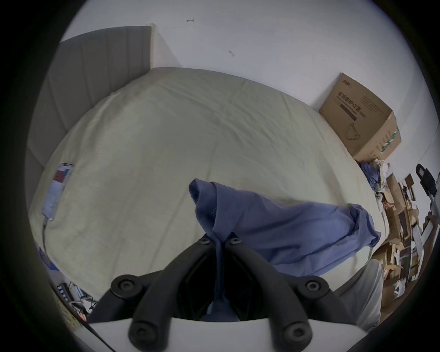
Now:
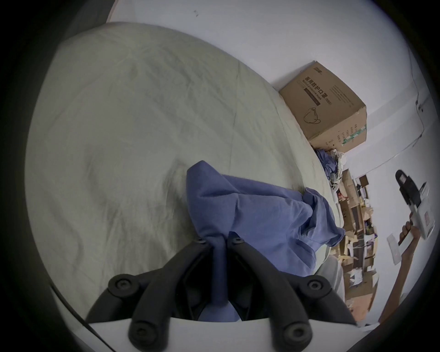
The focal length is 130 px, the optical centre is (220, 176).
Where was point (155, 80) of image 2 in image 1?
[254, 147]
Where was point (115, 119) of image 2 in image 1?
[251, 182]
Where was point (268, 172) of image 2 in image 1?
[325, 199]
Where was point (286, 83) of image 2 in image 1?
[323, 102]
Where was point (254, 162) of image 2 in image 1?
[318, 194]
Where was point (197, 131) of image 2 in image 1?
[289, 183]
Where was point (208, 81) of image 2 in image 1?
[279, 137]
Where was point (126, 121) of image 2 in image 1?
[258, 183]
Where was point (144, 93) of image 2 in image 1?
[256, 161]
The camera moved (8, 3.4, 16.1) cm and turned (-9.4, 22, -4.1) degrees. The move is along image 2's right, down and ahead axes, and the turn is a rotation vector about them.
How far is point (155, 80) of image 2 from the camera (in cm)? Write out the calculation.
In image 1: (254, 147)
Lens distortion: too large to triangulate
Depth by eye ≈ 16.0 cm
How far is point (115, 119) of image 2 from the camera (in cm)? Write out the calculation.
In image 1: (251, 182)
Lens distortion: too large to triangulate
Depth by eye ≈ 10.5 cm
